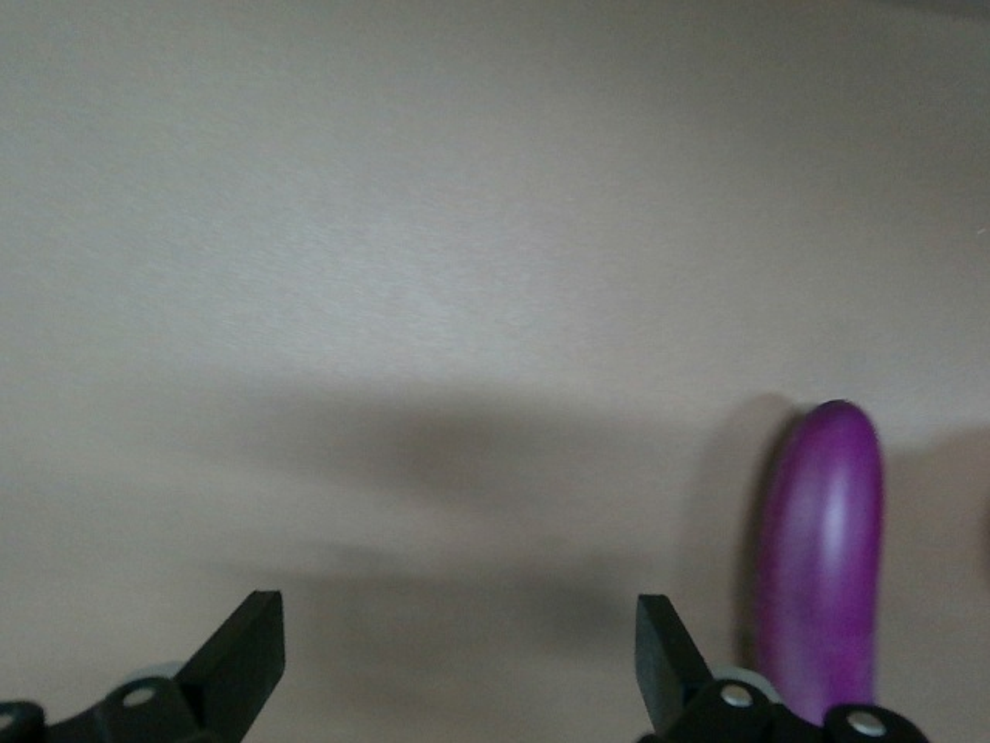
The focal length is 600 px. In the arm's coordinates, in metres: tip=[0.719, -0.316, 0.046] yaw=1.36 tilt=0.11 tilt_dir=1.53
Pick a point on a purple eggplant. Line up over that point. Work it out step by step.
Purple eggplant: pixel (823, 517)
Going straight down, the gripper lands at: (455, 540)
Error right in the picture ≈ 0.121 m
Error up in the picture ≈ 0.011 m
Picture right, in the arm's axes = (cos(yaw), sin(yaw)) = (cos(1.36), sin(1.36)) = (0.209, 0.978)
Picture up, in the arm's axes = (-sin(yaw), cos(yaw)) = (-0.978, 0.209)
Move = error right × picture right + error up × picture up = 0.121 × (0.209, 0.978) + 0.011 × (-0.978, 0.209) = (0.015, 0.121) m
New position = tip + move = (0.719, -0.316) + (0.015, 0.121) = (0.734, -0.195) m
Length of the move = √(0.015² + 0.121²) = 0.122 m
Already lined up (within 0.02 m)? 0.122 ≥ 0.02, so no
